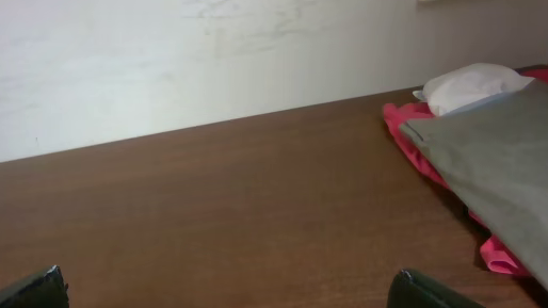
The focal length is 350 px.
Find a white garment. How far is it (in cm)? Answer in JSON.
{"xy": [480, 80], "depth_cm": 47.3}
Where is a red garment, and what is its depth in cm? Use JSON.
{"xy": [501, 261], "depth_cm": 26.9}
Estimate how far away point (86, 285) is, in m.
0.338
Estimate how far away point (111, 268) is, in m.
0.352
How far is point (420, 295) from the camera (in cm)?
8.0
